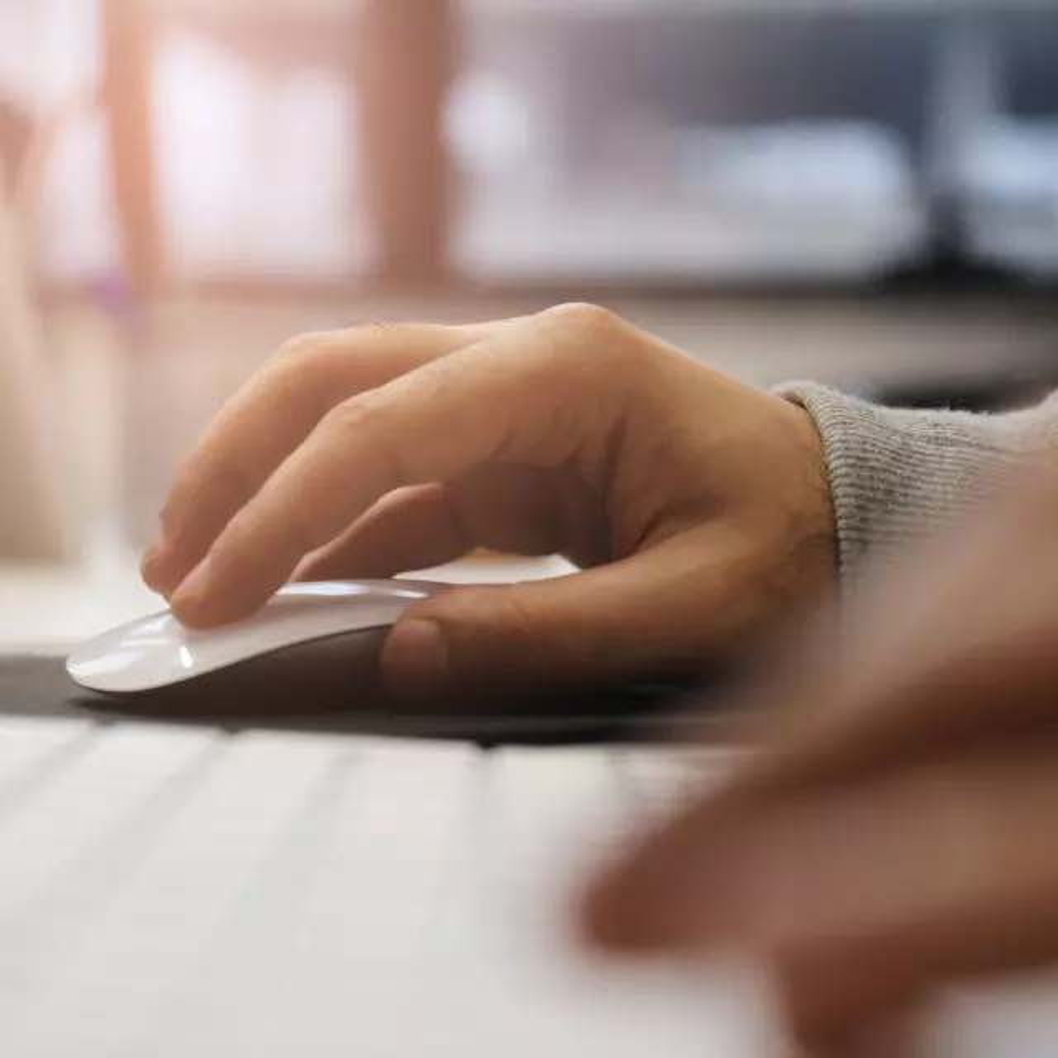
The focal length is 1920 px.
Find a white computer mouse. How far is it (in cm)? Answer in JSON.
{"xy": [245, 640], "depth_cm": 44.1}
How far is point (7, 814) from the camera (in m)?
0.352
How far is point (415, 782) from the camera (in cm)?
37.1
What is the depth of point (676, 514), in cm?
49.3
